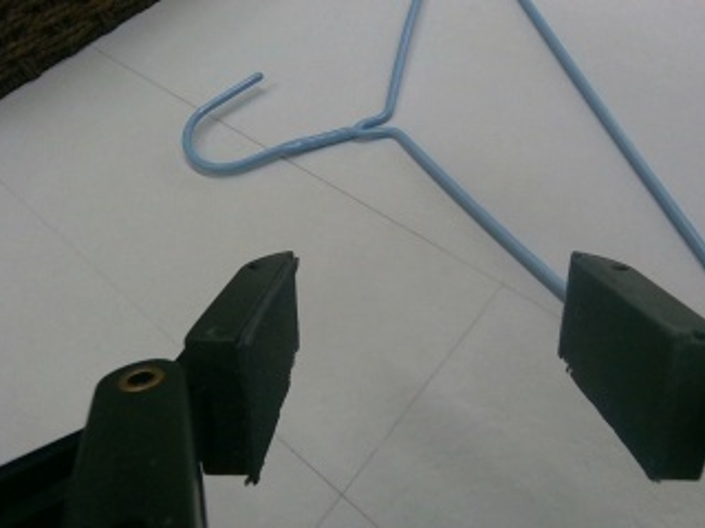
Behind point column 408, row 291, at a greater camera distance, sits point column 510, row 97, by 0.05 m.
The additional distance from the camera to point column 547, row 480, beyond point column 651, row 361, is 0.07 m.
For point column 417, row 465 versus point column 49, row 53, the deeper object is point column 49, row 53.
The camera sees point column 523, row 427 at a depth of 0.15 m.
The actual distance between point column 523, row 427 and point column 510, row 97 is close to 0.16 m.
